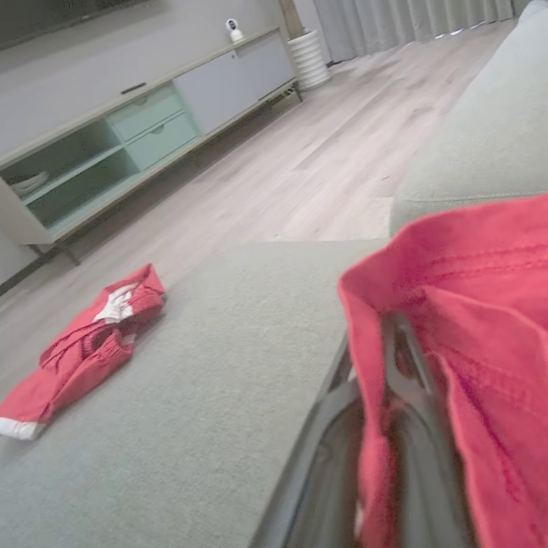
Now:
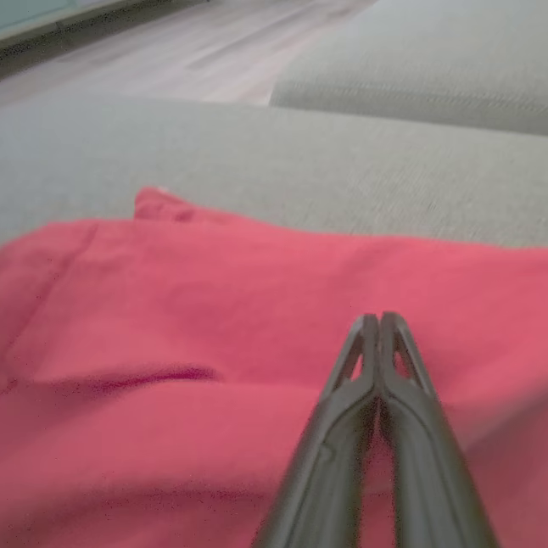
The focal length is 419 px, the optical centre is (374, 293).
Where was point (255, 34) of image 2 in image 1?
[347, 123]
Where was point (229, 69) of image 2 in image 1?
[331, 162]
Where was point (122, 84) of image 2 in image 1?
[247, 194]
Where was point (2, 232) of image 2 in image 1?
[253, 403]
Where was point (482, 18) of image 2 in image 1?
out of view
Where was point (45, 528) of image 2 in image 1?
out of view
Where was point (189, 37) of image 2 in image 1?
[292, 139]
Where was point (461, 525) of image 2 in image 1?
on the gripper
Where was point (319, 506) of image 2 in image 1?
on the gripper
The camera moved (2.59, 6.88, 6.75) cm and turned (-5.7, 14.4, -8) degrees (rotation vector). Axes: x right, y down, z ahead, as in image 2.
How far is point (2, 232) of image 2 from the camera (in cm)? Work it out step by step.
In image 1: (253, 403)
Lens distortion: too large to triangulate
Estimated depth ≈ 22.3 cm
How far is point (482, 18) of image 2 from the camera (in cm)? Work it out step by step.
In image 1: out of view, so can't triangulate
Estimated depth ≈ 54.8 cm
